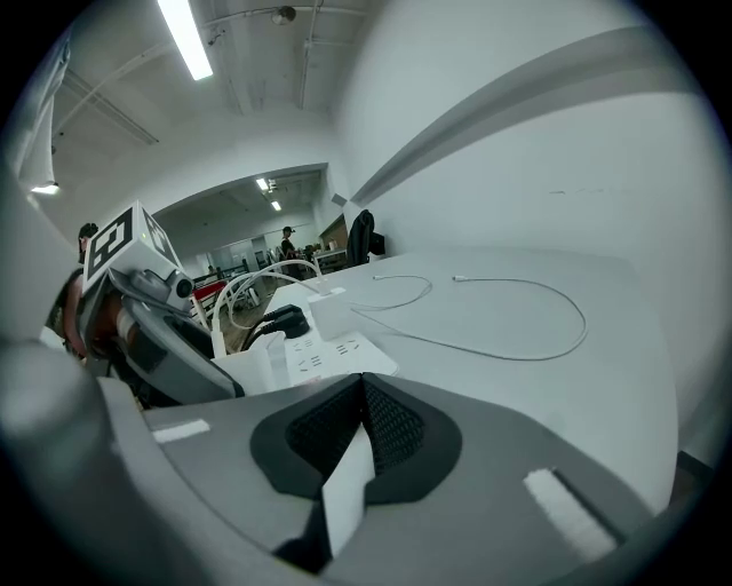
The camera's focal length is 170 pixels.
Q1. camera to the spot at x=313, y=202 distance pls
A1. About 502.5 centimeters from the camera.

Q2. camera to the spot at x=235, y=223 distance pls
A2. About 435.9 centimeters from the camera.

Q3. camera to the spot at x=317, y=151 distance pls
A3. About 214.4 centimeters from the camera.

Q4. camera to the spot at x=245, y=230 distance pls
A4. About 453.4 centimeters from the camera.

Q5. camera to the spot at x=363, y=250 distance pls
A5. About 170.9 centimeters from the camera.

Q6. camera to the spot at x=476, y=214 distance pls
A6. About 88.0 centimeters from the camera.

